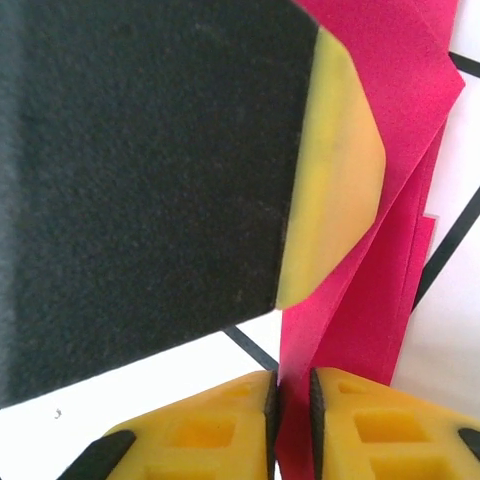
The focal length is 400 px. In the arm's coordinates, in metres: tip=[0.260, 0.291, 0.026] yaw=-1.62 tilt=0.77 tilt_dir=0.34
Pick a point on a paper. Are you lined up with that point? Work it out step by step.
Paper: pixel (386, 250)
Going straight down, the gripper lands at: (294, 390)
Offset right in the image ≈ 0.022 m
Offset up in the image ≈ 0.033 m
Image right, in the arm's axes = (cos(yaw), sin(yaw)) = (cos(-1.62), sin(-1.62)) = (-0.049, -0.999)
Image up, in the arm's axes = (-sin(yaw), cos(yaw)) = (0.999, -0.049)
Move = offset right × image right + offset up × image up = 0.022 × (-0.049, -0.999) + 0.033 × (0.999, -0.049) = (0.032, -0.024) m
Goal = tip + move = (0.260, 0.291) + (0.032, -0.024) = (0.292, 0.267) m
Length of the move = √(0.032² + (-0.024)²) = 0.040 m
Lined up (within 0.02 m)? 0.040 ≥ 0.02, so no
